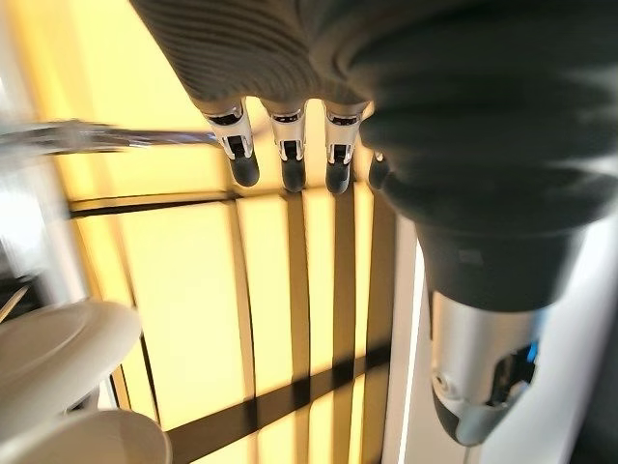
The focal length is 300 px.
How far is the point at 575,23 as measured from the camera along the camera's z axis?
4.0 cm

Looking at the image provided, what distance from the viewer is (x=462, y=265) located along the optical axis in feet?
0.21

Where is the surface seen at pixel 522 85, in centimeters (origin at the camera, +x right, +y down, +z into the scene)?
(3.1, -2.5, 4.5)

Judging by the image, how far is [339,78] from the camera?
0.07 m

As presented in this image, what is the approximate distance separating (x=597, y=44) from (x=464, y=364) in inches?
2.86

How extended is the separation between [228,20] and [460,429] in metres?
0.13

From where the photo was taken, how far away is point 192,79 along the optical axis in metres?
0.08

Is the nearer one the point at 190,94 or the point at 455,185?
the point at 455,185

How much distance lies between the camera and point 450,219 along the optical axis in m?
0.06

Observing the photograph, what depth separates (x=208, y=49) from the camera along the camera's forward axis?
70 millimetres

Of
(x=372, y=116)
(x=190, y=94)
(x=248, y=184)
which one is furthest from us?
(x=248, y=184)

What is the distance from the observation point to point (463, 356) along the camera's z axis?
8.0 cm

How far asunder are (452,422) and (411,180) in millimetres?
84

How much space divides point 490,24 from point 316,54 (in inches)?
1.25

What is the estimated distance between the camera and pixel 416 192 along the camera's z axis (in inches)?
2.57

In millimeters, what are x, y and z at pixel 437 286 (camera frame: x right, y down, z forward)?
(30, 9, 74)

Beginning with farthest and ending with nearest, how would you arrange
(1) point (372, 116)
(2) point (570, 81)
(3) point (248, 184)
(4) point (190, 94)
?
(3) point (248, 184) → (4) point (190, 94) → (1) point (372, 116) → (2) point (570, 81)

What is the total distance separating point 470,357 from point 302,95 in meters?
0.09

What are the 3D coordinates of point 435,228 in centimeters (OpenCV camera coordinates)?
(2.6, -0.5, 6.4)

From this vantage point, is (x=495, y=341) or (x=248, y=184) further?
(x=248, y=184)

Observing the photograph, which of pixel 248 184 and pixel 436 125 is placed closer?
pixel 436 125

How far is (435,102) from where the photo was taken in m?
0.05
